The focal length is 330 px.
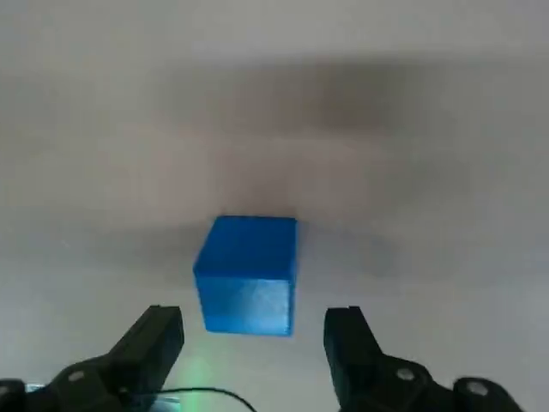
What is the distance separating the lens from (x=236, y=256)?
0.168 metres

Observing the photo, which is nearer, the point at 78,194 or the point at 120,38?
the point at 120,38

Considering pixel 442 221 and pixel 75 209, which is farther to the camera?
pixel 75 209

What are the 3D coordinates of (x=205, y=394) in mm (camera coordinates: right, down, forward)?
(-70, 180, 320)

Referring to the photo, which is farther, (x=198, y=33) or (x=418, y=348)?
(x=418, y=348)

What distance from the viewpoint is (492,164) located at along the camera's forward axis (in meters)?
0.172

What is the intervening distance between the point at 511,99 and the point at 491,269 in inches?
4.21

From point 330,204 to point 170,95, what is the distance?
105 millimetres

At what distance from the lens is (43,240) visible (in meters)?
0.231

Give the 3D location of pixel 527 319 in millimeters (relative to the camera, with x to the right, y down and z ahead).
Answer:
(173, 76, 228)

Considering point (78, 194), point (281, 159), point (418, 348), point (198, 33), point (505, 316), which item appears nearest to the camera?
point (198, 33)

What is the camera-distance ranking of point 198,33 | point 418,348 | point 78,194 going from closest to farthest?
point 198,33
point 78,194
point 418,348

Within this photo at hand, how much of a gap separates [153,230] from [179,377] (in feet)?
0.561

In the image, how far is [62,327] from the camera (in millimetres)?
285

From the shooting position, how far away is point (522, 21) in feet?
0.451

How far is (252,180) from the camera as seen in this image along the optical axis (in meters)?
0.190

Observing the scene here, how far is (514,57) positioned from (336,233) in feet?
0.399

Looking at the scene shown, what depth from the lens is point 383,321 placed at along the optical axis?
24.2 cm

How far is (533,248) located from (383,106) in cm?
13.0

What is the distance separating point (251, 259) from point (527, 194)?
0.501ft

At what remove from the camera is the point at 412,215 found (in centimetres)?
19.2

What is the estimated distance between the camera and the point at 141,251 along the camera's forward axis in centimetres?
22.7

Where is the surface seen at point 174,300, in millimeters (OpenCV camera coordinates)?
(-78, 69, 251)
